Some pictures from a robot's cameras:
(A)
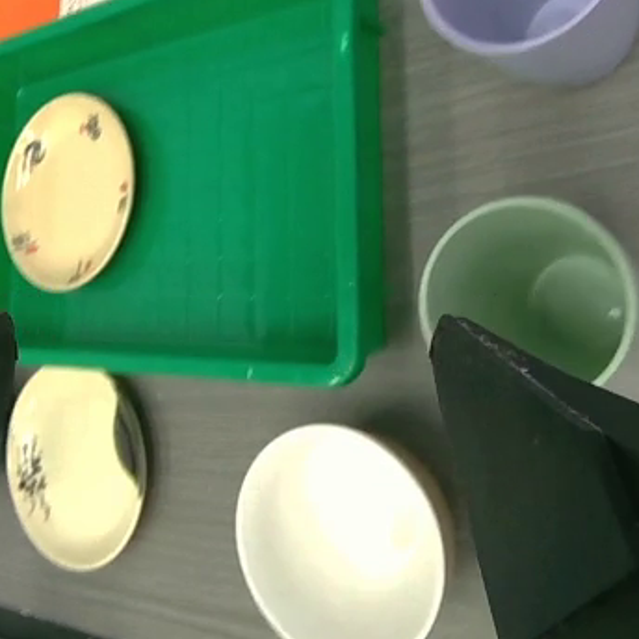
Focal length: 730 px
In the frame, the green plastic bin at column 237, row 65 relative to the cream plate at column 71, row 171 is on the right.
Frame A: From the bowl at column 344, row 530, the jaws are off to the left as seen in the photo.
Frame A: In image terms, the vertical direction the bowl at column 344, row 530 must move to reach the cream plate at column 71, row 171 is up.
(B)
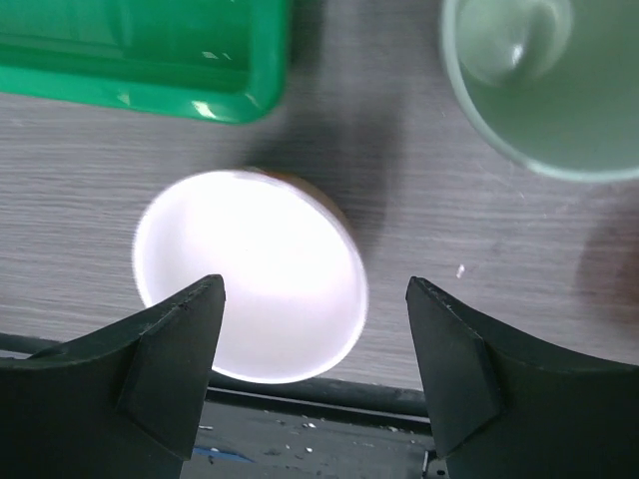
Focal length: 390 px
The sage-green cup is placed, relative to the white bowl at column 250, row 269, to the right in this shot.
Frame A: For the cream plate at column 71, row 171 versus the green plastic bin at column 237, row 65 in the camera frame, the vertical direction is down.
